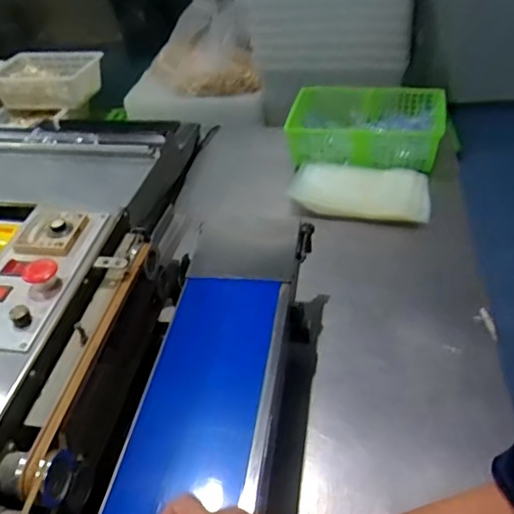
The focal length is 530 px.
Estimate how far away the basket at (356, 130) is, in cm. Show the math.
Opposite edges: (285, 123), (445, 131)
Physical size: about 37.9 cm
Size in the image = sqrt((445 - 285)^2 + (131 - 123)^2) = 160 px
Depth = focal length * physical size / size in the image = 530 * 37.9 / 160 = 125.5 cm
